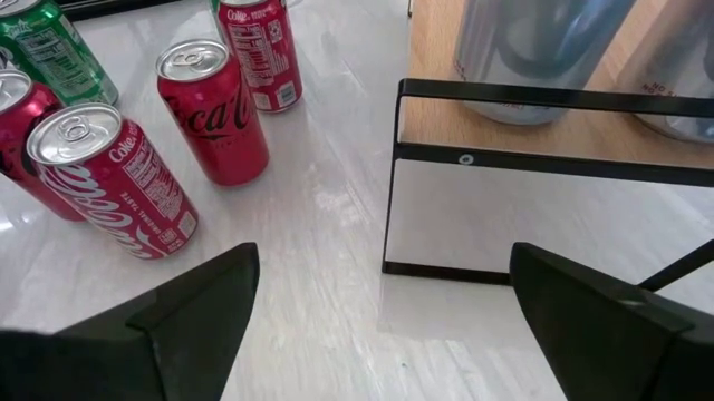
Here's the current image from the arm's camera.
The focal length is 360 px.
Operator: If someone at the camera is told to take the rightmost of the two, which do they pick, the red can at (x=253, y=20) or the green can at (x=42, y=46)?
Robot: The red can
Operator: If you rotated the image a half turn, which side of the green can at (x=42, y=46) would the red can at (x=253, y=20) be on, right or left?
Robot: Left
